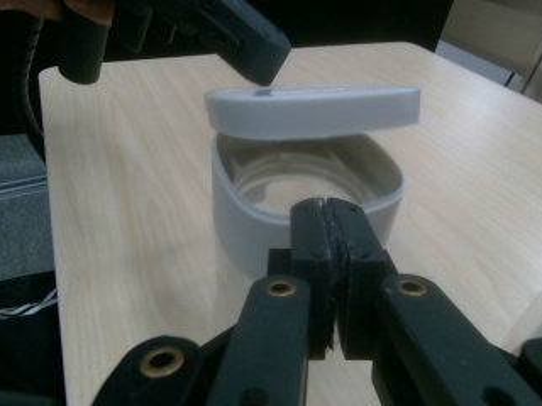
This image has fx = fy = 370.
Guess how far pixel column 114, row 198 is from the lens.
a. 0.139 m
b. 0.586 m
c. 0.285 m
c.
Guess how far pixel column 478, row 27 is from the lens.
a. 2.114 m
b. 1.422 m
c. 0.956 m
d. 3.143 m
b.
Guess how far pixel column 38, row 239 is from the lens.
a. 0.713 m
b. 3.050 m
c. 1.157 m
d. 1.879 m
c.
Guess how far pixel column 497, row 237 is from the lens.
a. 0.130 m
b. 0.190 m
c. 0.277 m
c.
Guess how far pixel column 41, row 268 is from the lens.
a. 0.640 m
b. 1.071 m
b.
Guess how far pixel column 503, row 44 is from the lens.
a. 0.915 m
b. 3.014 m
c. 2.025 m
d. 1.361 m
d.
